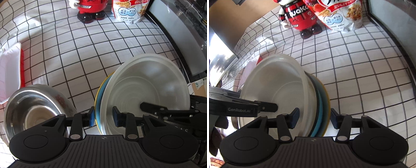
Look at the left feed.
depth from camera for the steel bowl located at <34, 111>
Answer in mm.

Its depth is about 178 millimeters.

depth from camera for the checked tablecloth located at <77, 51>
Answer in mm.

Its depth is about 243 millimeters.

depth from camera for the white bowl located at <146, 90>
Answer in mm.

Its depth is about 165 millimeters.

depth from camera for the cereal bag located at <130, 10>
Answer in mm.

Its depth is about 229 millimeters.

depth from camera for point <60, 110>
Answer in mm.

Its depth is about 143 millimeters.

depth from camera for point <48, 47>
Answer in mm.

Its depth is about 235 millimeters.

